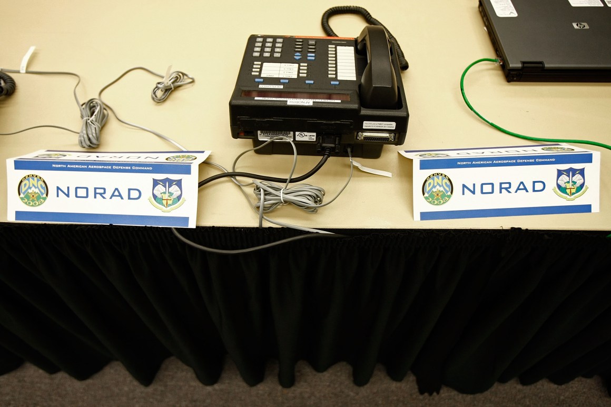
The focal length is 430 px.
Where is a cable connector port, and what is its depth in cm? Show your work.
Location: (375, 136)
Opposite edges: (356, 136), (394, 137)
Apparent span = √((394 - 356)² + (137 - 136)²) = 38 px
Actual span ≈ 5.4 cm
Depth = focal length × actual span / apparent span = 430 × 5.4 / 38 = 61.1 cm
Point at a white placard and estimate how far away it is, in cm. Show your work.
Location: (106, 188)
Opposite edges: (7, 186), (195, 188)
Apparent span = √((195 - 7)² + (188 - 186)²) = 188 px
Actual span ≈ 26.3 cm
Depth = focal length × actual span / apparent span = 430 × 26.3 / 188 = 60.2 cm
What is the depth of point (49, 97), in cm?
74.0
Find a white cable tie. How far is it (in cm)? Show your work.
Location: (372, 170)
Opposite edges: (351, 160), (392, 177)
Apparent span = √((392 - 351)² + (177 - 160)²) = 44 px
Actual span ≈ 6.7 cm
Depth = focal length × actual span / apparent span = 430 × 6.7 / 44 = 65.5 cm
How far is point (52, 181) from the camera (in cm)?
60.5
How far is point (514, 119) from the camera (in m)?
0.713
